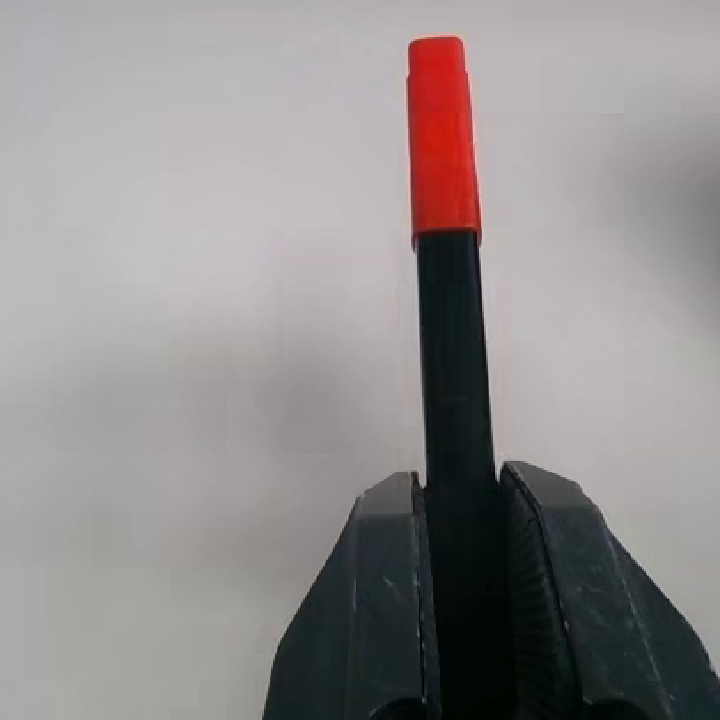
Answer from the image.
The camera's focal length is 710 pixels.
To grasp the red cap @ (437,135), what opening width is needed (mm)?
11 mm
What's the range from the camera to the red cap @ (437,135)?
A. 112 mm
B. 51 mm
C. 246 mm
A. 112 mm
